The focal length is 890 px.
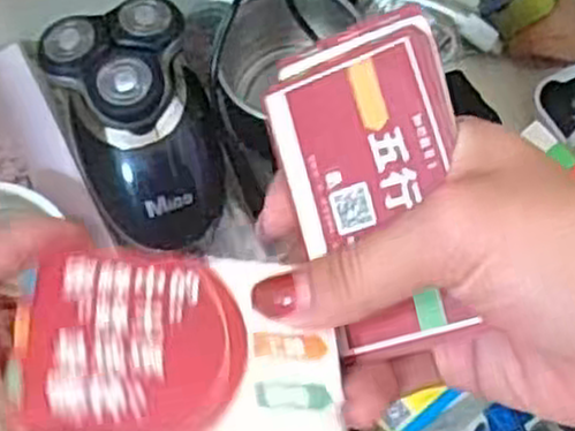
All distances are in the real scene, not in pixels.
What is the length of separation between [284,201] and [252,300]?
33 mm

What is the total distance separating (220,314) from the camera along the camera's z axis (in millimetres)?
234

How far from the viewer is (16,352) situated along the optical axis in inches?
8.45

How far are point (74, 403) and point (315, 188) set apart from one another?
0.086 meters

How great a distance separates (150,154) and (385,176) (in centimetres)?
15.2

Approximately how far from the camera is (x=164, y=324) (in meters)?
0.229

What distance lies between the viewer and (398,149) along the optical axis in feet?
0.781

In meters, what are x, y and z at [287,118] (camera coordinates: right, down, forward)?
(0.000, -0.028, 0.255)

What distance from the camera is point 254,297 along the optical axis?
238mm

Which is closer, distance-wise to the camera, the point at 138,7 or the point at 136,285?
the point at 136,285

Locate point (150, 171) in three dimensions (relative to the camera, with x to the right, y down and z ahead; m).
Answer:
(-0.056, -0.018, 0.368)

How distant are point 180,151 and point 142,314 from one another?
149 millimetres

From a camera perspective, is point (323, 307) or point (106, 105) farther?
point (106, 105)

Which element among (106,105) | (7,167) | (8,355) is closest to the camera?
(8,355)

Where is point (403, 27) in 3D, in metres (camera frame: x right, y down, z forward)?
(0.031, -0.050, 0.236)

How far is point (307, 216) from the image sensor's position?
25.3cm

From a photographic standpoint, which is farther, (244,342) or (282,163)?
(282,163)

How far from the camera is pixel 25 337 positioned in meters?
0.217

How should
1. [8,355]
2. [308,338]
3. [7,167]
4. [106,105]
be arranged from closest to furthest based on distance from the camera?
[8,355] < [308,338] < [106,105] < [7,167]

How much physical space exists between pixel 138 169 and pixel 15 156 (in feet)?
0.202

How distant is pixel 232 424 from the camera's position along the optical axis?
0.218 m

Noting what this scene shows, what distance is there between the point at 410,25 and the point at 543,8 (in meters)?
0.172

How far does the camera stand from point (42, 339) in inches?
8.58
